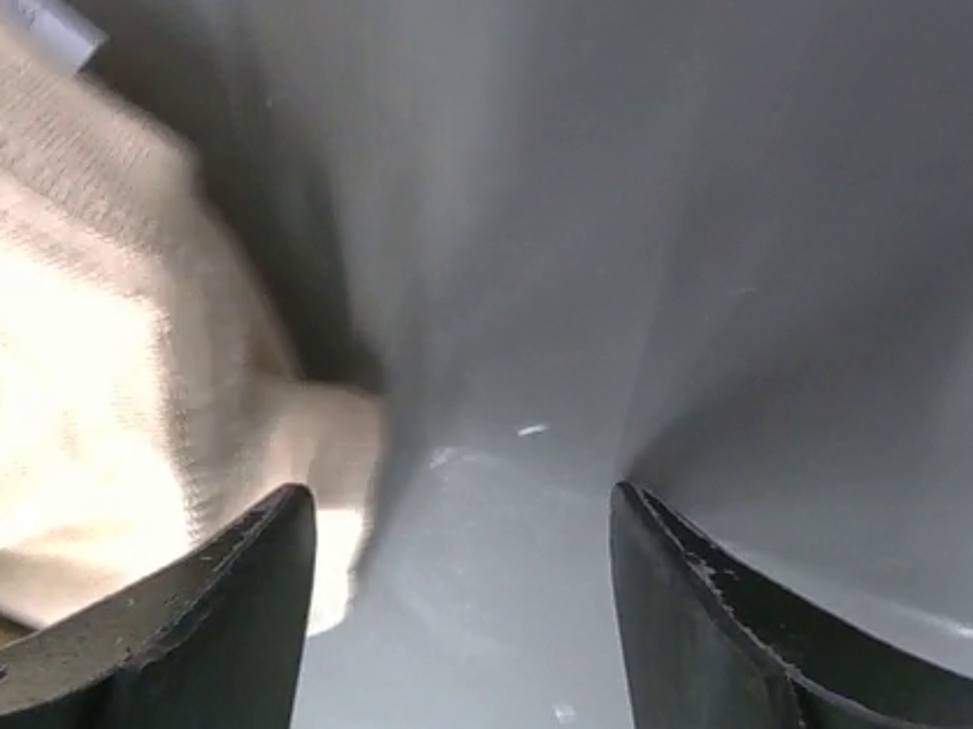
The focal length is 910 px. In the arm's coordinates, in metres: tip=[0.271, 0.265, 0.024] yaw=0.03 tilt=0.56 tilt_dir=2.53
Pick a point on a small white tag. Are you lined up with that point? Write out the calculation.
Small white tag: at (63, 35)
Spot straight below the gripper: (492, 465)
Error right in the image ≈ -0.056 m
Error up in the image ≈ 0.070 m
Image right, in the arm's axes = (cos(yaw), sin(yaw)) = (cos(0.03), sin(0.03)) = (1.000, 0.030)
Image up, in the arm's axes = (-sin(yaw), cos(yaw)) = (-0.030, 1.000)
Move = error right * image right + error up * image up = -0.056 * (1.000, 0.030) + 0.070 * (-0.030, 1.000) = (-0.058, 0.068) m
New position = tip + move = (0.271, 0.265) + (-0.058, 0.068) = (0.213, 0.333) m
Distance to move = sqrt((-0.058)^2 + 0.068^2) = 0.089 m
Lined up (within 0.02 m)? 0.089 >= 0.02, so no
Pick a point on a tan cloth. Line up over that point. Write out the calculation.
Tan cloth: at (17, 388)
Spot straight below the gripper: (492, 465)
Error right in the image ≈ -0.059 m
Error up in the image ≈ 0.022 m
Image right, in the arm's axes = (cos(yaw), sin(yaw)) = (cos(0.03), sin(0.03)) = (1.000, 0.030)
Image up, in the arm's axes = (-sin(yaw), cos(yaw)) = (-0.030, 1.000)
Move = error right * image right + error up * image up = -0.059 * (1.000, 0.030) + 0.022 * (-0.030, 1.000) = (-0.060, 0.020) m
New position = tip + move = (0.271, 0.265) + (-0.060, 0.020) = (0.211, 0.285) m
Distance to move = sqrt((-0.060)^2 + 0.020^2) = 0.063 m
Lined up before moving (within 0.02 m)? 0.063 >= 0.02, so no
